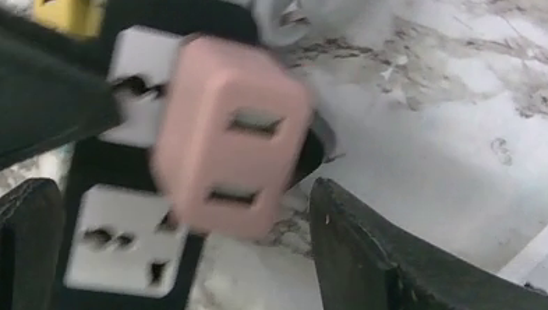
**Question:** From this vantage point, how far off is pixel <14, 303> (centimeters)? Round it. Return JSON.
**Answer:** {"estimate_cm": 11}

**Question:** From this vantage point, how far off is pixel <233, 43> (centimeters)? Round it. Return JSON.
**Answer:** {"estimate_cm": 16}

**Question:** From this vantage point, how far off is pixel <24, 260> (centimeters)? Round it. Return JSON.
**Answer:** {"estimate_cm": 12}

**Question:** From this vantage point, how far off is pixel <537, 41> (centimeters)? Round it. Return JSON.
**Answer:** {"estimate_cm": 27}

